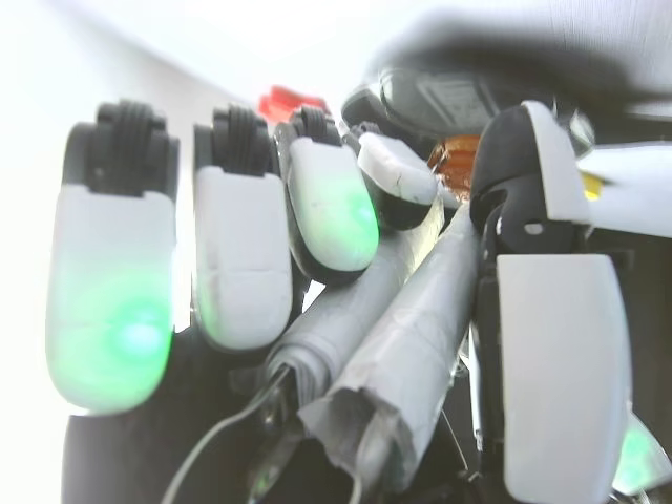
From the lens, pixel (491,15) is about 5.3 inches away.
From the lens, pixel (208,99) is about 13.0 inches away.
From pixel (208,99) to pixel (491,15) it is 11.2 inches.
